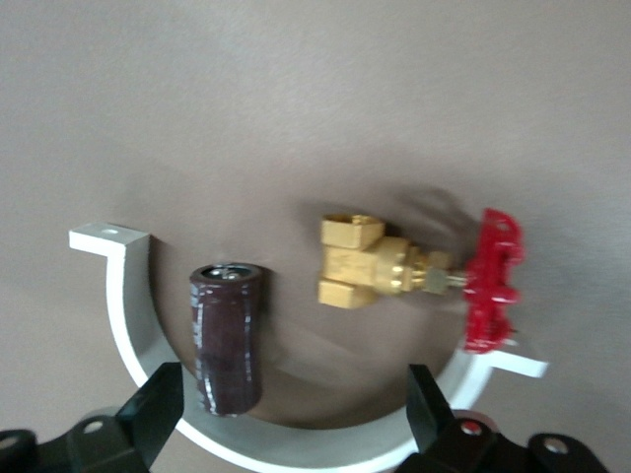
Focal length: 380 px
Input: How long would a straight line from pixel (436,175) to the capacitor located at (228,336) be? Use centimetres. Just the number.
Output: 10.8
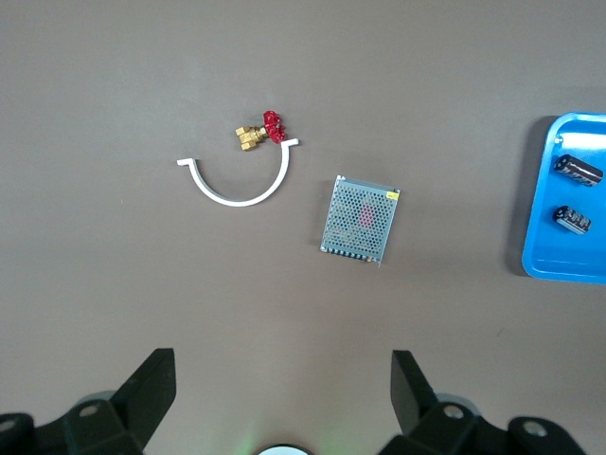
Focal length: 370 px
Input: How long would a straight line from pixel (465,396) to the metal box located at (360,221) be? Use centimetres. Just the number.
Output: 39.8
